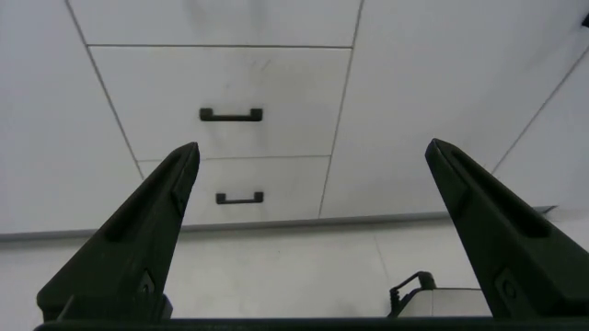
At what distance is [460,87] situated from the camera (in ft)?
1.637

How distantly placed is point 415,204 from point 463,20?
41.0 cm

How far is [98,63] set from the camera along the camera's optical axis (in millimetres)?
419

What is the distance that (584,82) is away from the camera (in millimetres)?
522

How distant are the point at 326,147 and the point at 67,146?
444mm

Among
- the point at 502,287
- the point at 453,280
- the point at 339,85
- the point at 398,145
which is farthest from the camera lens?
the point at 453,280

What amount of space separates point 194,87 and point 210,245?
426 millimetres

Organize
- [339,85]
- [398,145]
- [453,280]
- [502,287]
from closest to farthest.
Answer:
[502,287] → [339,85] → [398,145] → [453,280]

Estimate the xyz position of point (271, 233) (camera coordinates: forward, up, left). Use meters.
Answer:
(0.775, -0.162, 0.053)

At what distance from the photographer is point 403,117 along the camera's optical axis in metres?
0.530

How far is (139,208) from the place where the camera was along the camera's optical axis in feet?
0.298

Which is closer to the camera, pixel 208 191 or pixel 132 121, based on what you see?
pixel 132 121

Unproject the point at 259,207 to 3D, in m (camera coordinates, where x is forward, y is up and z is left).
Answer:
(0.655, -0.081, 0.069)

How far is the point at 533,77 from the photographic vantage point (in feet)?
1.643

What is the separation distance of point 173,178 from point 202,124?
41.9 cm

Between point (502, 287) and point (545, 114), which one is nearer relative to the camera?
point (502, 287)

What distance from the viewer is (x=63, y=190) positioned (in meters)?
0.571

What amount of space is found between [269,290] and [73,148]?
1.556 feet

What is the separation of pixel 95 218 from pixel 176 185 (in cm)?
65.2

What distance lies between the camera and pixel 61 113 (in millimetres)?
464

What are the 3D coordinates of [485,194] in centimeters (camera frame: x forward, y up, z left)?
(9.6, -0.8, -6.3)

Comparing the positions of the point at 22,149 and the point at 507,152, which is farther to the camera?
the point at 507,152

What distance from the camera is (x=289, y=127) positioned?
51.9 cm
